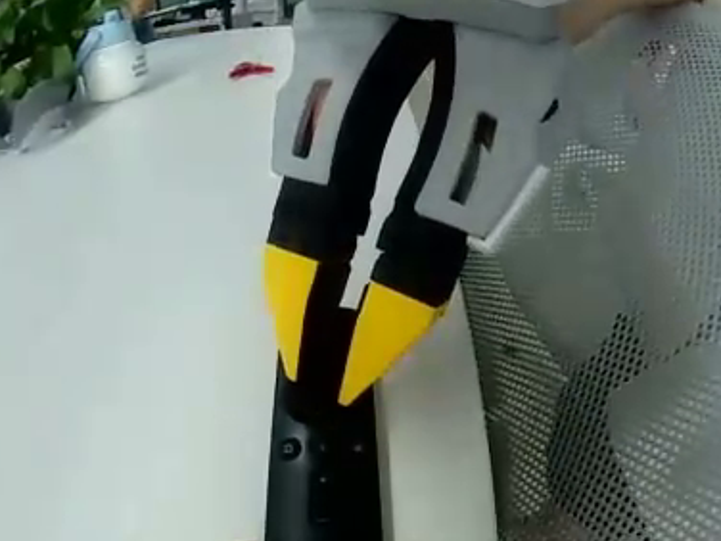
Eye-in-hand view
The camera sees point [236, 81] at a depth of 0.550 m.
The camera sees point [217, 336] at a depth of 0.186 m.
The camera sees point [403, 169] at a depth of 0.321 m.
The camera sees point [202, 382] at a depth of 0.165 m.
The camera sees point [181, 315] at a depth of 0.194 m.
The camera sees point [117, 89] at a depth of 0.505 m.
